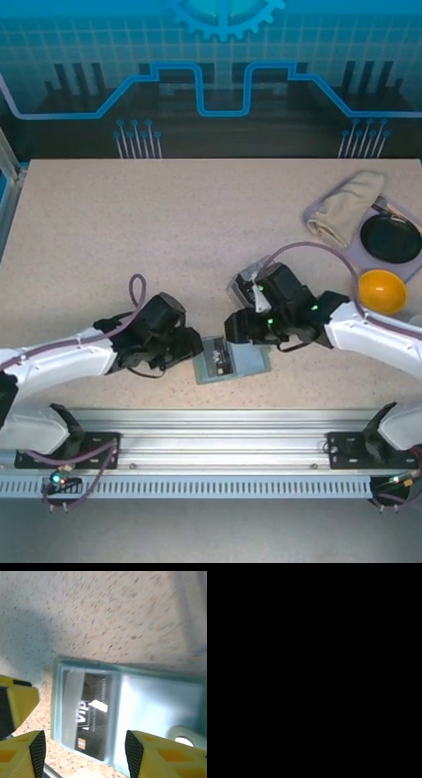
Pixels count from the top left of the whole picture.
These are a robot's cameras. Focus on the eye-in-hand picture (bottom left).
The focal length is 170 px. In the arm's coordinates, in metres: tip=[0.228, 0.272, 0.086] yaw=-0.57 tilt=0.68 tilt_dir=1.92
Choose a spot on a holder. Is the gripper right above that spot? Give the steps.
Holder: at (160, 701)
Spot straight below the gripper: (127, 710)
Gap right in the picture ≈ 0.027 m
Gap up in the picture ≈ 0.010 m
Picture right, in the arm's axes = (cos(yaw), sin(yaw)) = (cos(-0.57), sin(-0.57)) = (0.842, -0.540)
Picture up, in the arm's axes = (-sin(yaw), cos(yaw)) = (0.540, 0.842)
Move = gap right * picture right + gap up * picture up = 0.027 * (0.842, -0.540) + 0.010 * (0.540, 0.842) = (0.028, -0.006) m
New position = tip + move = (0.228, 0.272) + (0.028, -0.006) = (0.256, 0.266) m
Length of the move = sqrt(0.028^2 + (-0.006)^2) = 0.029 m
Lined up (within 0.02 m)? 0.029 >= 0.02, so no
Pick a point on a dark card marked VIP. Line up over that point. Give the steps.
Dark card marked VIP: at (91, 709)
Spot straight below the gripper: (127, 710)
Gap right in the picture ≈ -0.036 m
Gap up in the picture ≈ -0.004 m
Picture right, in the arm's axes = (cos(yaw), sin(yaw)) = (cos(-0.57), sin(-0.57)) = (0.842, -0.540)
Picture up, in the arm's axes = (-sin(yaw), cos(yaw)) = (0.540, 0.842)
Move = gap right * picture right + gap up * picture up = -0.036 * (0.842, -0.540) + (-0.004) * (0.540, 0.842) = (-0.032, 0.016) m
New position = tip + move = (0.228, 0.272) + (-0.032, 0.016) = (0.196, 0.288) m
Length of the move = sqrt((-0.032)^2 + 0.016^2) = 0.036 m
Already lined up (within 0.02 m)? 0.036 >= 0.02, so no
